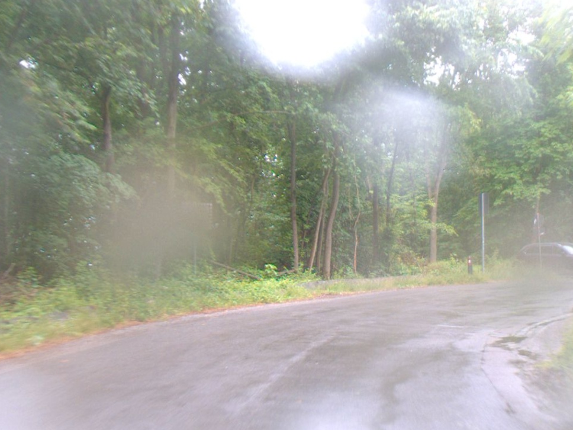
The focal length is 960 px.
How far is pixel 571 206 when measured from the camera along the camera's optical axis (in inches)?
2773

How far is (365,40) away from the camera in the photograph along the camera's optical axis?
3361 centimetres

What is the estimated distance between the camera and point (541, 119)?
202 ft

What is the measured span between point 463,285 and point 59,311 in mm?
19998

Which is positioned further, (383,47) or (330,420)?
(383,47)

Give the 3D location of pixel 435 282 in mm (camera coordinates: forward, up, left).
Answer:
(35075, -2360, -5514)

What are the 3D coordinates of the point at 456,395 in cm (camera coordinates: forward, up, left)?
(992, -181, -179)

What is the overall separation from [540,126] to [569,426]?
57.2 meters

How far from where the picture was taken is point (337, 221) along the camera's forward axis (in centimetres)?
4128

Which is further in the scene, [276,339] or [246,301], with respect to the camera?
[246,301]

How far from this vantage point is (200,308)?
21.2 meters

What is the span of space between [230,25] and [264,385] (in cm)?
1206

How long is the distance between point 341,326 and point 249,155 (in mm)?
32562

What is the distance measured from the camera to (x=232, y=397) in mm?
9679

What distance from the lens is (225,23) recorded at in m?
20.1

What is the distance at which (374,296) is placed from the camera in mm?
27521

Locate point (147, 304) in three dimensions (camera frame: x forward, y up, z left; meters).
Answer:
(18.90, -1.68, 2.73)

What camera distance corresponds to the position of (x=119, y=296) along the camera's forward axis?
710 inches

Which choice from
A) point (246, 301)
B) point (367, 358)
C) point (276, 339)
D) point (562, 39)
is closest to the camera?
point (562, 39)

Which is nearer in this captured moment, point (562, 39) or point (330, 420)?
point (330, 420)

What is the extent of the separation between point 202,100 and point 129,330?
22.2 metres

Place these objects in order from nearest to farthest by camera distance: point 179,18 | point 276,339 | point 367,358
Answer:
point 367,358 → point 276,339 → point 179,18

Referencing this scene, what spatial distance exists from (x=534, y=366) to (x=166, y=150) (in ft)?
72.3
